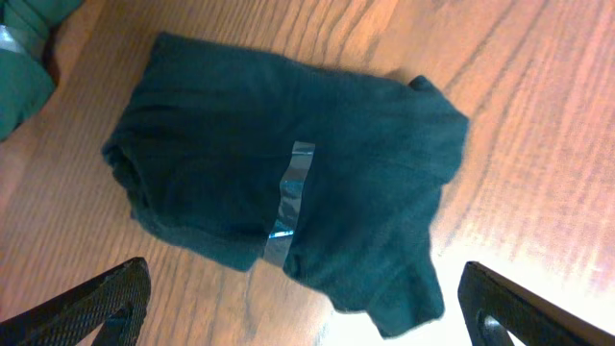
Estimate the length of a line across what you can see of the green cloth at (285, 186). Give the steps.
Real span: about 17.0 cm
Endpoints: (104, 156), (434, 212)
Span in the image = sqrt((434 - 104)^2 + (212 - 156)^2) = 335 px
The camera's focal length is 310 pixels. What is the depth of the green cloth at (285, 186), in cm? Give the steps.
Depth = focal length * real span / span in the image = 310 * 17.0 / 335 = 15.7 cm
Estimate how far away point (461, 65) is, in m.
0.204
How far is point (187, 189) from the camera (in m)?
0.158
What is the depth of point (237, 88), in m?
0.172
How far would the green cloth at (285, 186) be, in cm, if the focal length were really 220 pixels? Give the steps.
Depth = focal length * real span / span in the image = 220 * 17.0 / 335 = 11.2 cm
